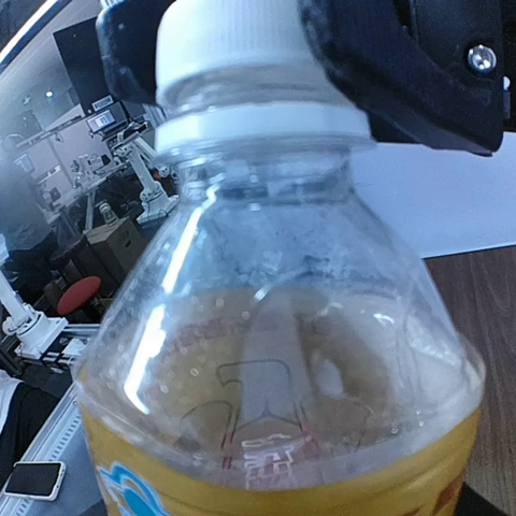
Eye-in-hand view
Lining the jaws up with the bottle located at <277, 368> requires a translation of 3 mm to the left and 47 mm up.
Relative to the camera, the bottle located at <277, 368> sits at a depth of 57 mm.
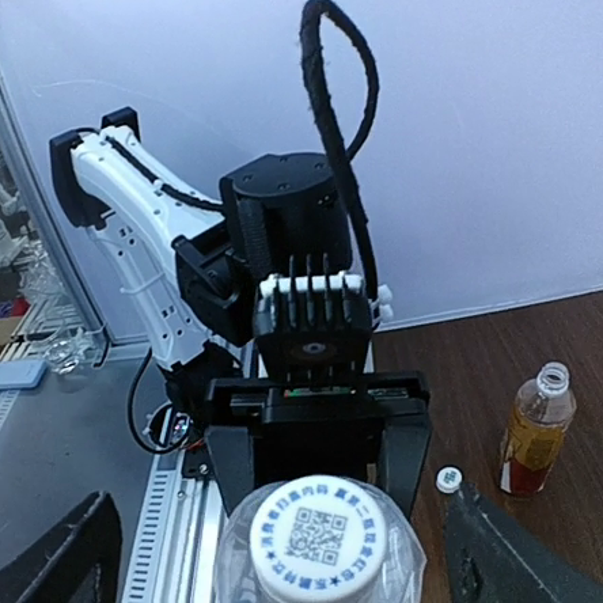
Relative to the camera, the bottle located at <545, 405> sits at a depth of 371 mm.
